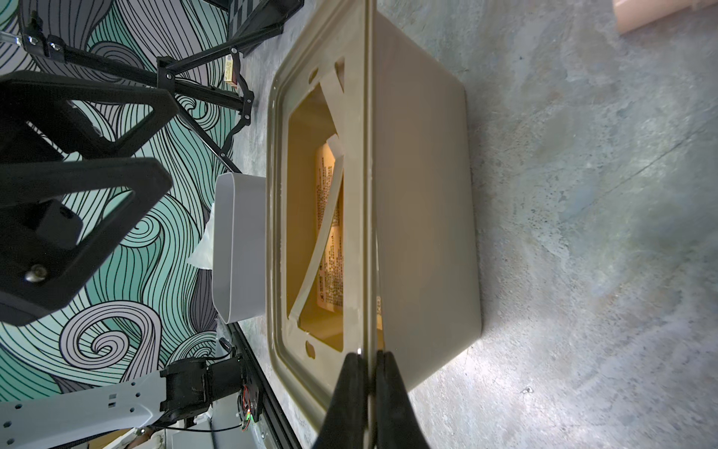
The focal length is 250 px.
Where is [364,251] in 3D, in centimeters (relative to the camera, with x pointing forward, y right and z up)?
(9.9, 0.0, -1.1)

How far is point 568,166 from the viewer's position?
0.13 m

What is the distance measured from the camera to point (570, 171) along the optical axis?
126mm

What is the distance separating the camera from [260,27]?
419 mm

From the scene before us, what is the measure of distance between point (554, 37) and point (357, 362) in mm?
173

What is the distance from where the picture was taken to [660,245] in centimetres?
10.5

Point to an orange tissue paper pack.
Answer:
(335, 233)

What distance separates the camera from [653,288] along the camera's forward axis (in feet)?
0.35

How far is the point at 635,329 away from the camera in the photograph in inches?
4.36

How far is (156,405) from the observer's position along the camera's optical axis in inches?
16.03

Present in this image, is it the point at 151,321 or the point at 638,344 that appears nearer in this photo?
the point at 638,344

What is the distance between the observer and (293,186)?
7.38 inches

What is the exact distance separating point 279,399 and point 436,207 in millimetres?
424

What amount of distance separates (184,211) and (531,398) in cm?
79.4

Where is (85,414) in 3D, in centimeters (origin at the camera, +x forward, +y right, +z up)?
(35.7, -39.8, -25.4)

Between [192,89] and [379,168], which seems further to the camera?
[192,89]

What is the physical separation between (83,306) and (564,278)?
891 millimetres

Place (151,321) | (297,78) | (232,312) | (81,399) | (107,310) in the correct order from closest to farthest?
(297,78)
(232,312)
(81,399)
(107,310)
(151,321)
